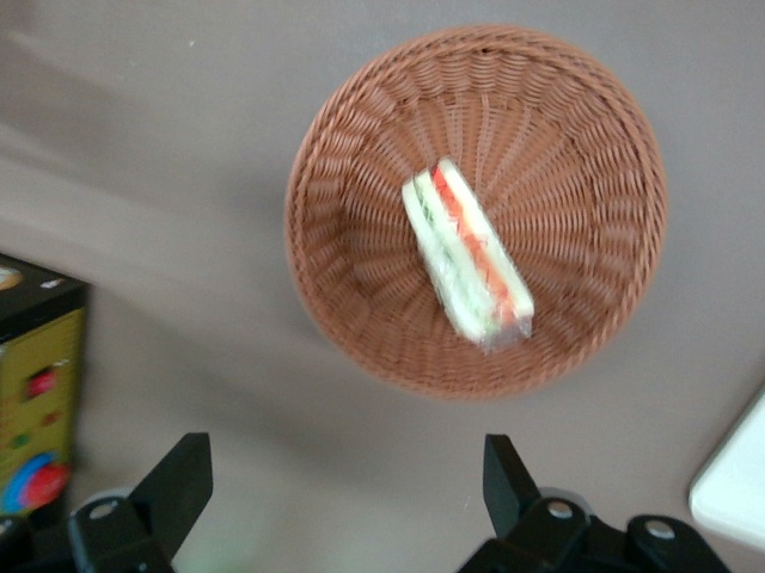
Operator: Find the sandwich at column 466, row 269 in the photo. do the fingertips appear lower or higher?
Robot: lower
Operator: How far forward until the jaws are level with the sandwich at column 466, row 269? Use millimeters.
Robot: 169 mm
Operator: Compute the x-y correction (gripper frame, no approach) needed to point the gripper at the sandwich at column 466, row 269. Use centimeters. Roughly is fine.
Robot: right: 7 cm; up: 4 cm
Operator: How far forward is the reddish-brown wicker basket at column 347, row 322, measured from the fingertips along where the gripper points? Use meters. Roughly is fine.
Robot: 0.25 m
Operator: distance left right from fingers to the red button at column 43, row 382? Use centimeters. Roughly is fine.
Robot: left: 31 cm
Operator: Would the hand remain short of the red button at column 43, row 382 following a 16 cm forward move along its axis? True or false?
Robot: true
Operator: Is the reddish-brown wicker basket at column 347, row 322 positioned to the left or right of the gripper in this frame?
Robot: left
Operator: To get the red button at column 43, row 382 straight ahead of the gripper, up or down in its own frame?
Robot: down
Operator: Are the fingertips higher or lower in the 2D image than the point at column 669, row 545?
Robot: higher
